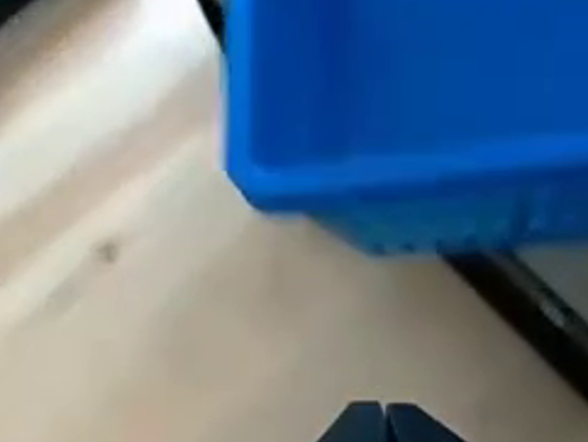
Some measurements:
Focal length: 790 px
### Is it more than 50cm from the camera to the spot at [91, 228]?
No

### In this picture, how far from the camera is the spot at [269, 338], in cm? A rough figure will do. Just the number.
24

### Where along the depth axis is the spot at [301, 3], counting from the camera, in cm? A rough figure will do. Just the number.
25

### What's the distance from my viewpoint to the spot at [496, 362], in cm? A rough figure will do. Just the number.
22

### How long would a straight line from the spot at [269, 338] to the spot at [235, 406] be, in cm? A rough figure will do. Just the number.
2

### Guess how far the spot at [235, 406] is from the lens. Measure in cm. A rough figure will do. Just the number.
24

